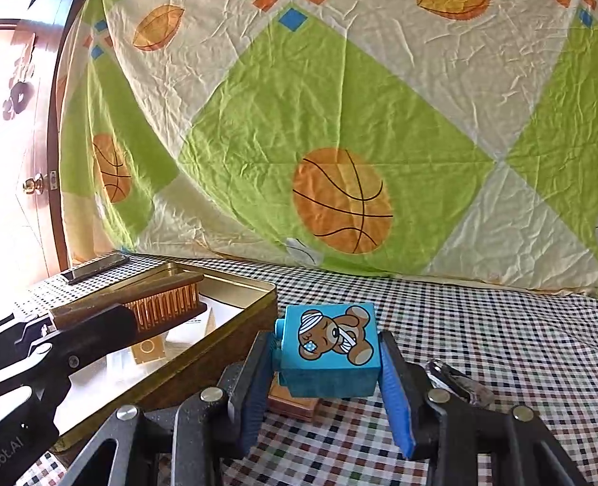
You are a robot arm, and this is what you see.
Q1. For this image, determine the depth of the surface at (x=76, y=192). A rough figure will do.
A1. It's 60cm away.

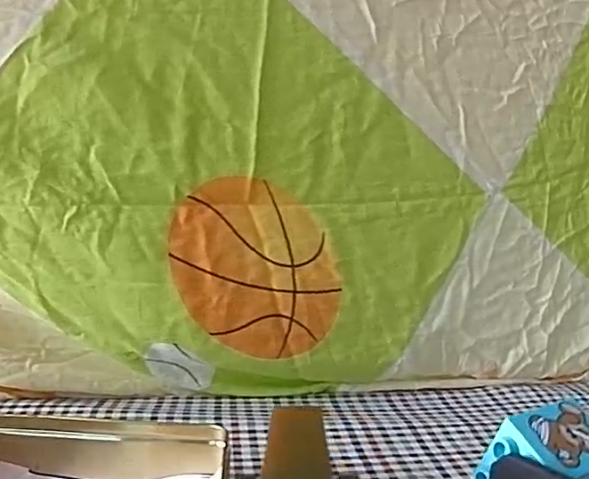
Q2. For this image, determine the depth of the surface at (x=304, y=323). A rough figure will do.
A2. It's 48cm away.

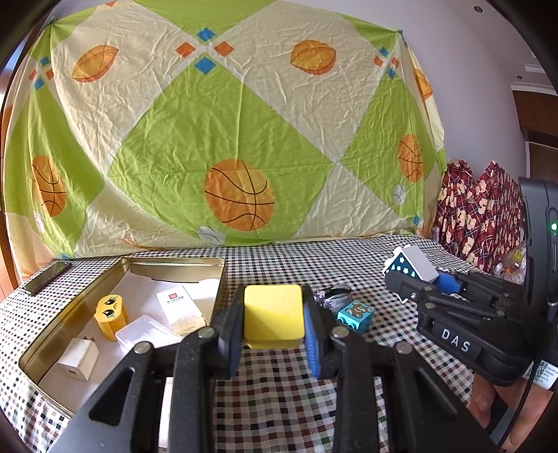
Q3. For this image, determine the depth of the surface at (x=153, y=353). A rough figure will do.
A3. It's 6cm away.

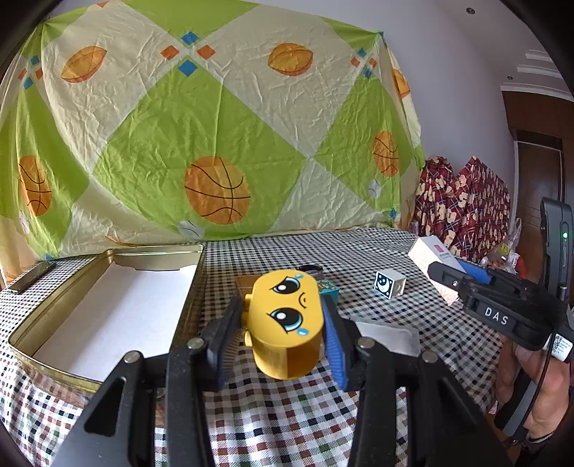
Q4. For this image, determine the depth of the surface at (x=126, y=277). A rough figure will do.
A4. It's 30cm away.

